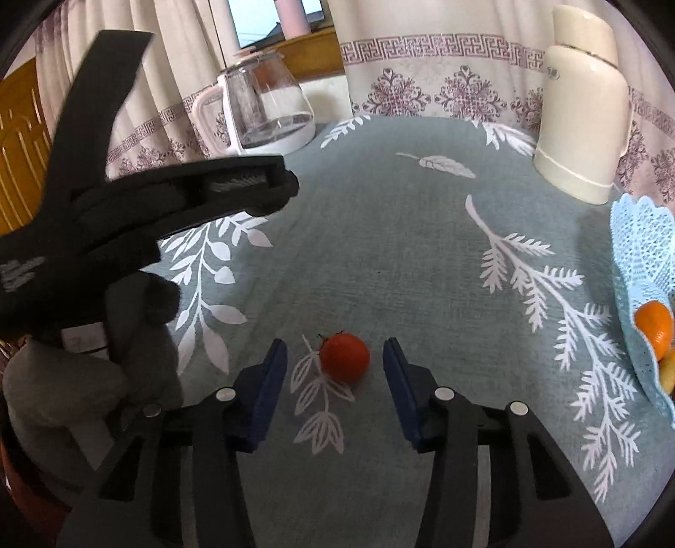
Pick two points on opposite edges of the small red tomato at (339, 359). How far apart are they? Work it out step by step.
True span ≈ 2.7 cm
Opposite edges: (319, 359), (370, 359)
Span in the image = 370 - 319 = 51 px
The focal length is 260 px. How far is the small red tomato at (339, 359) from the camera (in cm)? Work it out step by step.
Depth = focal length * true span / span in the image = 260 * 2.7 / 51 = 13.8 cm
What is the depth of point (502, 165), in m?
0.253
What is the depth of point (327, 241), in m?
0.221
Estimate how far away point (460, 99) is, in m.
0.378
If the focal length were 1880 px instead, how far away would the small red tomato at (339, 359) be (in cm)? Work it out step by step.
Depth = focal length * true span / span in the image = 1880 * 2.7 / 51 = 99.5 cm
